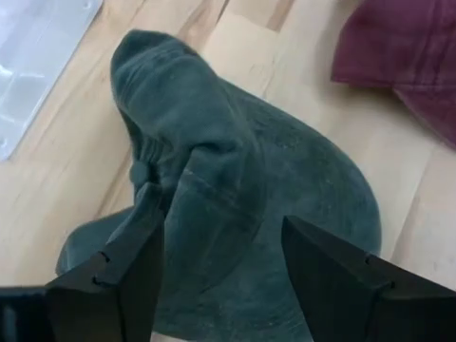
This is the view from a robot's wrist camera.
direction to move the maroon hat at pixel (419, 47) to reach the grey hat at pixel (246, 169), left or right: left
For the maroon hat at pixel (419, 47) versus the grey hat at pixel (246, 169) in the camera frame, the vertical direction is up.
